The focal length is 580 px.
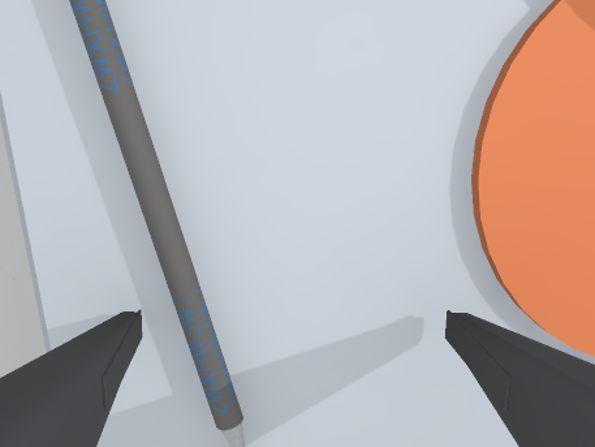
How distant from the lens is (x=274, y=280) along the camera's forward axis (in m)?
0.14

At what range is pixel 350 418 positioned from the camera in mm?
154

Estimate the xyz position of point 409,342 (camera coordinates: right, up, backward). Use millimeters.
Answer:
(29, -30, -151)

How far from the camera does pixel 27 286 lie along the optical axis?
1.591 ft

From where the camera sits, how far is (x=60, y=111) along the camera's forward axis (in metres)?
0.13

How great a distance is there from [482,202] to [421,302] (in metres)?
0.03

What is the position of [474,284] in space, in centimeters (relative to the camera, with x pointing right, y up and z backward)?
(4.4, -1.5, -14.9)

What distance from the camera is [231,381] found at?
14.3 cm

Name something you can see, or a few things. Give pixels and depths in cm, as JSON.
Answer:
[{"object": "pen", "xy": [158, 211], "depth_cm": 12.9}]

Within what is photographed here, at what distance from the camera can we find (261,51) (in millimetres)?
131

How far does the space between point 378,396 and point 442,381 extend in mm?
17

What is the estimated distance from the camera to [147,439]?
149 mm

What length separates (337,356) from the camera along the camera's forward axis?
5.88 inches
